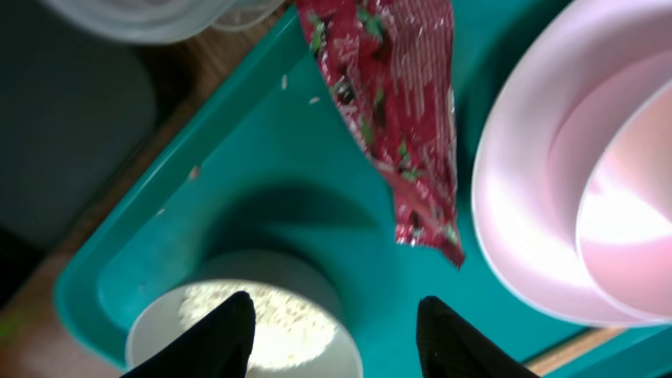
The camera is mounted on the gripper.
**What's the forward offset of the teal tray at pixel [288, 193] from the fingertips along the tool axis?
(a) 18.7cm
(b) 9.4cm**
b

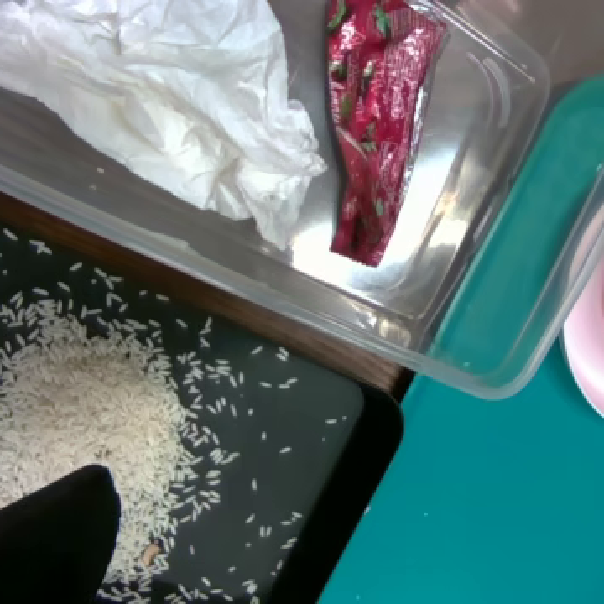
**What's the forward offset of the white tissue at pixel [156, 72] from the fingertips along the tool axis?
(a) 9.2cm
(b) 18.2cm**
b

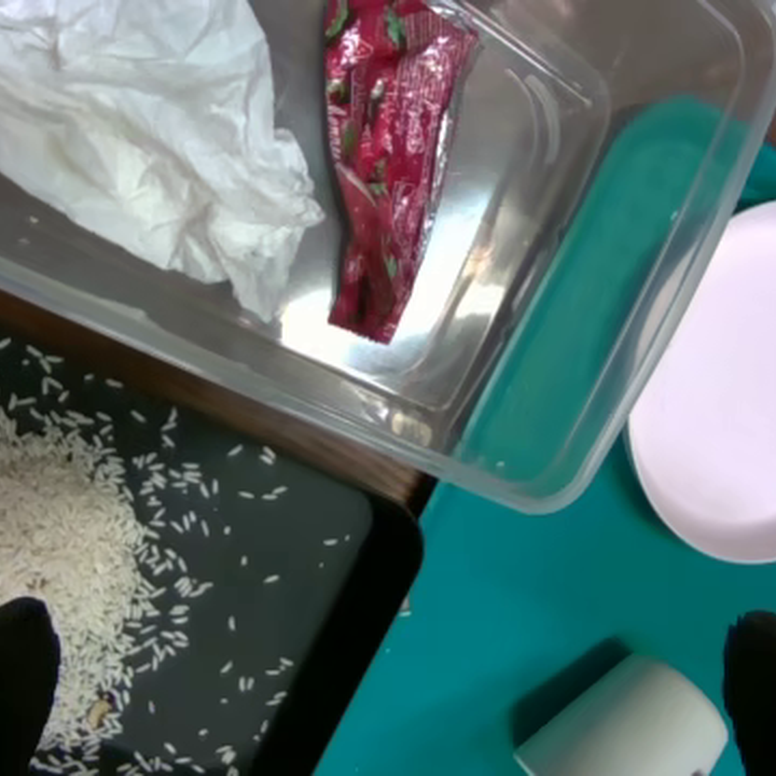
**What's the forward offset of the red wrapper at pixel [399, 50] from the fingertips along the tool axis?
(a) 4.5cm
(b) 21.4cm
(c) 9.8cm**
b

